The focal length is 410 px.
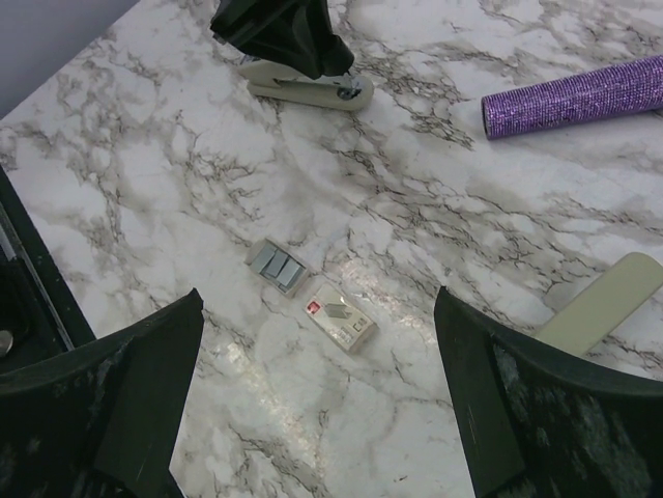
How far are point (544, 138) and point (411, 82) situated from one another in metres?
0.141

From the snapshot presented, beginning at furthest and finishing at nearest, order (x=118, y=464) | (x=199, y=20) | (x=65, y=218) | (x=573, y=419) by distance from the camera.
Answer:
(x=199, y=20) > (x=65, y=218) > (x=118, y=464) > (x=573, y=419)

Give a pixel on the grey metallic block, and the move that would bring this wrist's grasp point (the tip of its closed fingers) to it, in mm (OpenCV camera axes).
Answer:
(277, 266), offset (-44, -7, 210)

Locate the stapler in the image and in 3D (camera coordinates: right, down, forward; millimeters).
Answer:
(301,92), at (-34, -165, 423)

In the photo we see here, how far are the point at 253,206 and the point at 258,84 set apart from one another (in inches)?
5.77

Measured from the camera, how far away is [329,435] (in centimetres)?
30.7

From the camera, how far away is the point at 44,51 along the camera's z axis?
58.3 centimetres

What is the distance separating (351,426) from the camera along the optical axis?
0.305 meters

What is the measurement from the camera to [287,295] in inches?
13.83

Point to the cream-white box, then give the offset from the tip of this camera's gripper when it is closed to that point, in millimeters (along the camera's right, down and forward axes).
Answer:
(339, 316), offset (10, 32, 174)

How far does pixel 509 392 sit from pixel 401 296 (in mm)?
246

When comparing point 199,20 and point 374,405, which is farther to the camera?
point 199,20

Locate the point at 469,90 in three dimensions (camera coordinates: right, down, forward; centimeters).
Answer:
(13.1, -15.5, 39.1)

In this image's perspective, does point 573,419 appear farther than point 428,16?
No

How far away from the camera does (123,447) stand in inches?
3.68

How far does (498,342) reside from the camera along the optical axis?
0.096 m

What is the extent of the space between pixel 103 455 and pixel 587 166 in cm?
37.5

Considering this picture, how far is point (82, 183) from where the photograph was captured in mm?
484

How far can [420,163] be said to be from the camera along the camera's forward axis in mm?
374

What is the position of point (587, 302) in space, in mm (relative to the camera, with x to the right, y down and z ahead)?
(160, 32, 254)
